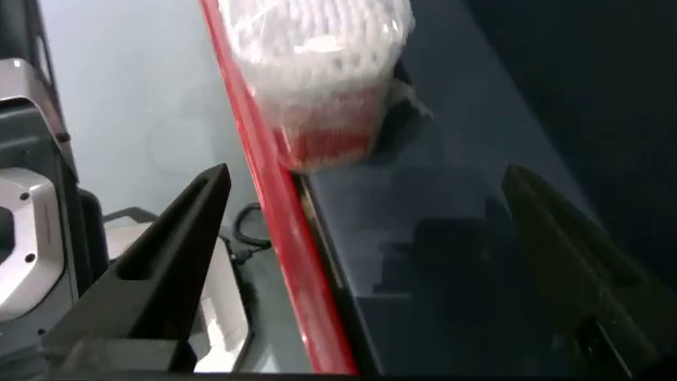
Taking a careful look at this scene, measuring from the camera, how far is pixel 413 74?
0.210 m

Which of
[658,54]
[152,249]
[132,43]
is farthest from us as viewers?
[132,43]

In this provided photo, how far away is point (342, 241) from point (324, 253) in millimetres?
10

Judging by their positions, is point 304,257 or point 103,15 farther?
point 103,15

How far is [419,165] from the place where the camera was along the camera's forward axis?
19.0 cm

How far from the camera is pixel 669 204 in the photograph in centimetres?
18.2

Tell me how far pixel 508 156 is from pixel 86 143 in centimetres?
121.3

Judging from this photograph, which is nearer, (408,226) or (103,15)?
(408,226)

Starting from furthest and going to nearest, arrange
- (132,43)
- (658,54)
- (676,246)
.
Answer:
(132,43) → (658,54) → (676,246)

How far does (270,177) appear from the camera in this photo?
19.0 centimetres

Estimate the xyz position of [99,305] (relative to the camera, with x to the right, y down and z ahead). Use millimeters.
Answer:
(-48, 23, 70)

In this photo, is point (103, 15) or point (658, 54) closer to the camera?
point (658, 54)

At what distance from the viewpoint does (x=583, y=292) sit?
82 mm

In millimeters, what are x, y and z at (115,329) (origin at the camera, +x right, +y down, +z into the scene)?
(-42, 26, 66)

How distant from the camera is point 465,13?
226 mm

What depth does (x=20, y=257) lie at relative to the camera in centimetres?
28.0

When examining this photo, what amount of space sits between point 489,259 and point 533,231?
0.074 meters

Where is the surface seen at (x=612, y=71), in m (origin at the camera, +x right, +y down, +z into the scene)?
(0.163, -0.071, 0.210)

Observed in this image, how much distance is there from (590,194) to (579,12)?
126 millimetres

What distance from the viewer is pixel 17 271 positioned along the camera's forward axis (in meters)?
0.276

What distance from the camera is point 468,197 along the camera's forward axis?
0.184m

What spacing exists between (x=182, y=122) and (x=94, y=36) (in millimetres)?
452
